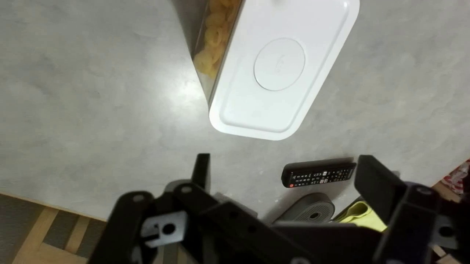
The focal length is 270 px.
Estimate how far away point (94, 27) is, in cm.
33.3
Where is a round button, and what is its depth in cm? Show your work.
Position in the image: (279, 62)
Endpoints: (266, 89), (291, 39)
Apparent span = sqrt((291 - 266)^2 + (89 - 39)^2) = 56 px
True span ≈ 5.0 cm
Depth = focal length * true span / apparent span = 270 * 5.0 / 56 = 24.1 cm
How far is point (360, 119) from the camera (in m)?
0.555
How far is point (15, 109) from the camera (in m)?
0.365
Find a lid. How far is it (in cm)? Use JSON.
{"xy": [289, 35], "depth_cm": 23.2}
